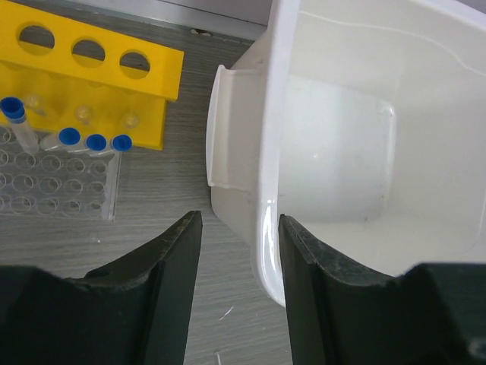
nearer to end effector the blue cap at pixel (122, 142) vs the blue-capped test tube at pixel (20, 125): blue cap
